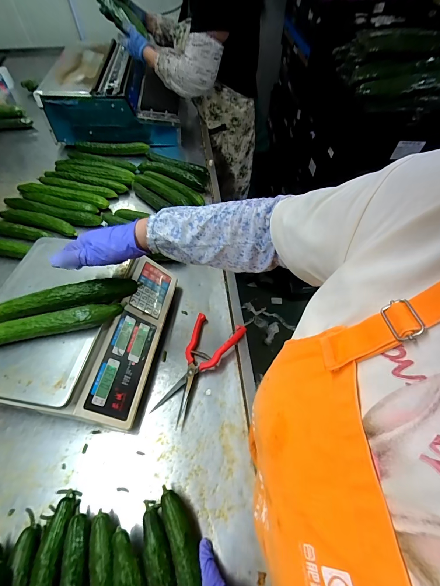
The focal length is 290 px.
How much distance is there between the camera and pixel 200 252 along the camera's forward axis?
43.0cm

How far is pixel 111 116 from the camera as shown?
0.933 metres

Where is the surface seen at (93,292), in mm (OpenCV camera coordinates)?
(-212, -1, 483)

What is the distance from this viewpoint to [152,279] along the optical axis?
61.9 cm

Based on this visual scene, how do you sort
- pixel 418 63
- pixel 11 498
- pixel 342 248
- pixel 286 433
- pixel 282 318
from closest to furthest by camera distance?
pixel 286 433 → pixel 342 248 → pixel 11 498 → pixel 418 63 → pixel 282 318

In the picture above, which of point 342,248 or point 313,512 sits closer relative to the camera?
point 313,512

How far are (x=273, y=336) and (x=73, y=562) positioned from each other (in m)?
1.209

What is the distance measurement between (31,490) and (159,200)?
0.703 m

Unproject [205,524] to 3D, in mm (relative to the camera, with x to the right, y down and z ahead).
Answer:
(-22, 349, 431)

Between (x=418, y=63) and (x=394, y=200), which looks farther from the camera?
(x=418, y=63)

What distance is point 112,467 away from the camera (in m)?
0.477

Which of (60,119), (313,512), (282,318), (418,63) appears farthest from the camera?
(282,318)

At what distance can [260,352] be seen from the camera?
1419mm

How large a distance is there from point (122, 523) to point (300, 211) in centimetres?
53.5

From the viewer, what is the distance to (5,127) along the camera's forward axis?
1.040 m

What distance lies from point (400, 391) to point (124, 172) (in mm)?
917

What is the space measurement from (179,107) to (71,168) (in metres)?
0.532

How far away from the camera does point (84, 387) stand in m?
0.458

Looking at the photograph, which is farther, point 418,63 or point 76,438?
point 418,63

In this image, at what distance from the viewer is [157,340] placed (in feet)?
1.898

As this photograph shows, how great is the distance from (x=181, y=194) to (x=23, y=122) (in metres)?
0.732

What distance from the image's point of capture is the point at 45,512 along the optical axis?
1.442 ft

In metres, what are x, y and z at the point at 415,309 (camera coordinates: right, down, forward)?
(0.129, 0.011, 0.189)
